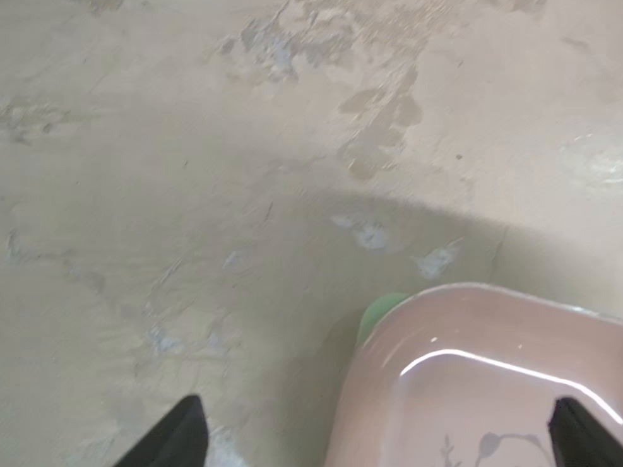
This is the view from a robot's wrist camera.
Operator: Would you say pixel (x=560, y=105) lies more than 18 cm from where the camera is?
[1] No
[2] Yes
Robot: 2
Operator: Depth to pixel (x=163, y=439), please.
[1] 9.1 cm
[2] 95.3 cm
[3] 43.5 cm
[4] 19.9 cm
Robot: 1
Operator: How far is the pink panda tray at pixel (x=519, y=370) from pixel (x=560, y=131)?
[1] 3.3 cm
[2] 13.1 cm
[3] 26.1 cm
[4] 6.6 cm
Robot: 2
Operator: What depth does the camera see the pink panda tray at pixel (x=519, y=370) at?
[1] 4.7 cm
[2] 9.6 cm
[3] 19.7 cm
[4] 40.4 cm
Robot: 3
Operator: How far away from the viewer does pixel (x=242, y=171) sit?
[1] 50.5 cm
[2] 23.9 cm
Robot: 2
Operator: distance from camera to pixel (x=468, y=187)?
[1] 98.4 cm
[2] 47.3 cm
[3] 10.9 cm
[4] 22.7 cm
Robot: 4
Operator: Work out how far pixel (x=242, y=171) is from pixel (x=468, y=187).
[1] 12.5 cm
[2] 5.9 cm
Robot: 1
